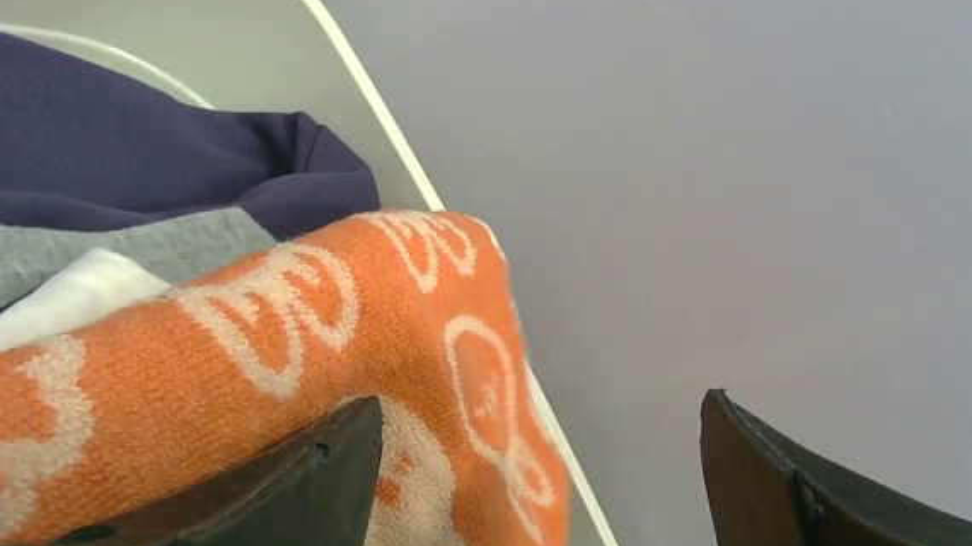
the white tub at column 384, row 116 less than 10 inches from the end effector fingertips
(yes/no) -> Yes
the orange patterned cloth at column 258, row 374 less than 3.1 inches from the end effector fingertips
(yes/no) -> Yes
